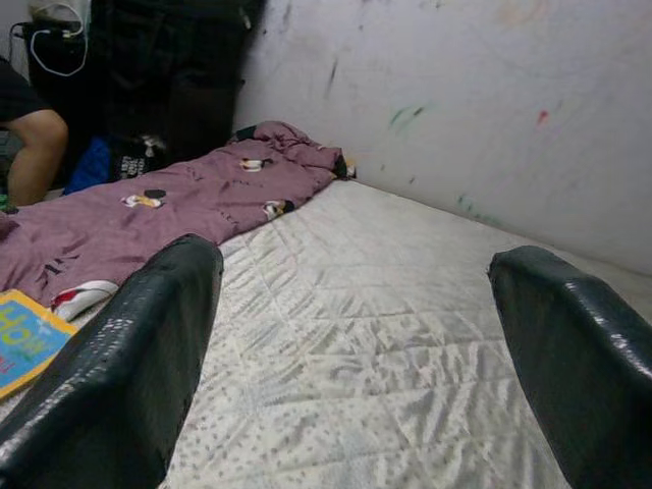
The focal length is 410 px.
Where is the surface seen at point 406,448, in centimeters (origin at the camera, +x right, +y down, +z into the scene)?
(10.9, 28.5, 56.2)

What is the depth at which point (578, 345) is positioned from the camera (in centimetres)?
6.9

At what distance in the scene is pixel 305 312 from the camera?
79.2cm

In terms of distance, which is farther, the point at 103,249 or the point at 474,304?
the point at 474,304

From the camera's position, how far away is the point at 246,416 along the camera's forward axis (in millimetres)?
556

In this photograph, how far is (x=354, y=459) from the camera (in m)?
0.531

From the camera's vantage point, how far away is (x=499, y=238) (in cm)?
137.2

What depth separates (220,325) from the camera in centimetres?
70.7

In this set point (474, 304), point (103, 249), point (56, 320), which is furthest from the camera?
point (474, 304)

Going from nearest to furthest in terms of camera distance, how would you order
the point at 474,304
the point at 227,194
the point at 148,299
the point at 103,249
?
the point at 148,299 → the point at 103,249 → the point at 474,304 → the point at 227,194

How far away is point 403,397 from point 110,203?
0.806m

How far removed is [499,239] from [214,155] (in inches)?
39.18

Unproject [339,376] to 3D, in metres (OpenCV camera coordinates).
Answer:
(0.021, 0.219, 0.659)

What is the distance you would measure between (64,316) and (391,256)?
2.394 ft

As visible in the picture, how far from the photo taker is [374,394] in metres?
0.638

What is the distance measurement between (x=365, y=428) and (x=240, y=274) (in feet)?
1.352

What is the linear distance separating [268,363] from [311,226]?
21.60 inches

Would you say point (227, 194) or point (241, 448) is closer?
point (241, 448)

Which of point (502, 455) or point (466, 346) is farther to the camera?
point (466, 346)

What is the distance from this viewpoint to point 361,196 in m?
1.465

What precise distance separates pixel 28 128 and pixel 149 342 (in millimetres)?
1500

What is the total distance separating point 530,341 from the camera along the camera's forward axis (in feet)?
0.288

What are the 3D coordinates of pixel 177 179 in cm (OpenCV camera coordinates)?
(-43.2, -17.0, 120.9)
